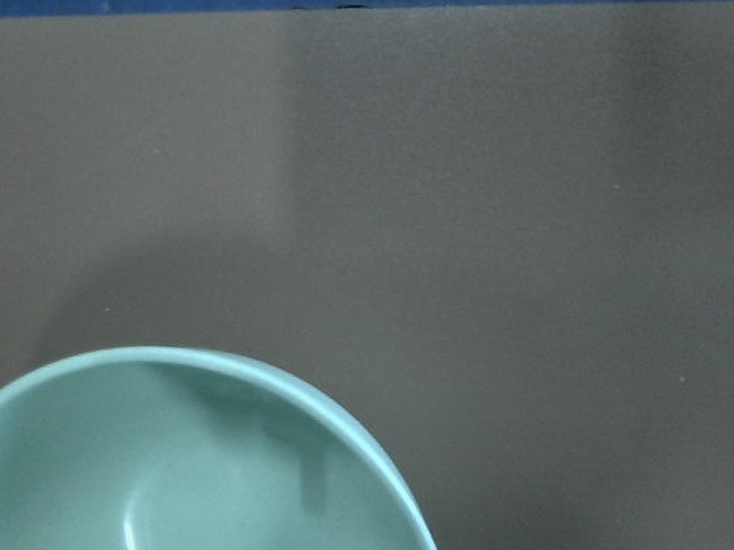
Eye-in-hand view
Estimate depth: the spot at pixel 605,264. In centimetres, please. 17.5cm
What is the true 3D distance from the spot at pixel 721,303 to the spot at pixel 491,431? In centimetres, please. 7.4cm
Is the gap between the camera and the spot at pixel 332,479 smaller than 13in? yep
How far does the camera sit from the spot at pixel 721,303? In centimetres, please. 17.3cm
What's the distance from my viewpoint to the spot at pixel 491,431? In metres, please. 0.182m
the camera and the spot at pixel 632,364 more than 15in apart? nope
